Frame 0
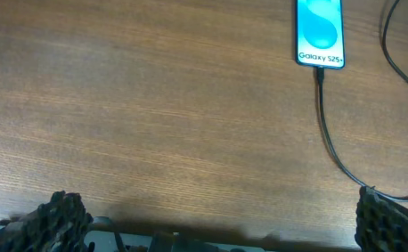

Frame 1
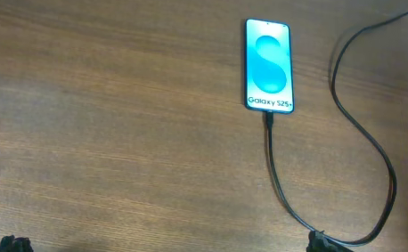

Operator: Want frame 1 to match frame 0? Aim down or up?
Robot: down
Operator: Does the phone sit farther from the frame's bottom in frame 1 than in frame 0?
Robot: no
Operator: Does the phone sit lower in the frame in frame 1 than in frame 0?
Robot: yes
